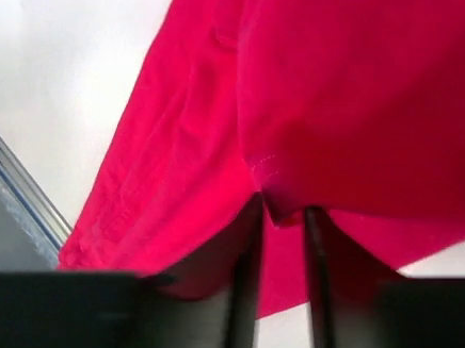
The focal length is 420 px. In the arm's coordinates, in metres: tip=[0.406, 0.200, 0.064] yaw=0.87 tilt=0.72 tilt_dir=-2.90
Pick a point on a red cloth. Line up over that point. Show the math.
Red cloth: pixel (405, 62)
Going straight down, the gripper lands at: (286, 196)
Offset right in the image ~ 0.028 m
Offset up in the image ~ 0.049 m
Image right, in the arm's axes = (cos(yaw), sin(yaw)) = (cos(0.87), sin(0.87)) = (0.645, 0.764)
Image up, in the arm's axes = (-sin(yaw), cos(yaw)) = (-0.764, 0.645)
Move = offset right * image right + offset up * image up = 0.028 * (0.645, 0.764) + 0.049 * (-0.764, 0.645) = (-0.019, 0.053) m
Goal = tip + move = (0.406, 0.200) + (-0.019, 0.053) = (0.387, 0.253) m
Length of the move = sqrt((-0.019)**2 + 0.053**2) = 0.056 m
Lined up before the move (within 0.02 m)? 0.056 >= 0.02, so no
